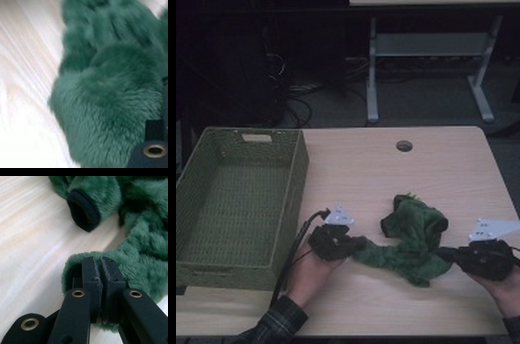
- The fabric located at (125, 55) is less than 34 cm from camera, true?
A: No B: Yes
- B
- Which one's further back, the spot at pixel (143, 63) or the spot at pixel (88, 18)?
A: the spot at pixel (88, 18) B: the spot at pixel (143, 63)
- A
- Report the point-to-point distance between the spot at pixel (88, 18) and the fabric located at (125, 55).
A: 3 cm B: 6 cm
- B
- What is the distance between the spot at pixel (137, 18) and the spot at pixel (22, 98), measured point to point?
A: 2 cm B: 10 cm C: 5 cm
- B
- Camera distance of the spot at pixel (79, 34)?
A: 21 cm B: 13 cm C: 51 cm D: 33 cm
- A
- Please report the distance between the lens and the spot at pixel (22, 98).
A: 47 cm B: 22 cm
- B
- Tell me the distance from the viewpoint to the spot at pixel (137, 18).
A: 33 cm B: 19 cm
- B
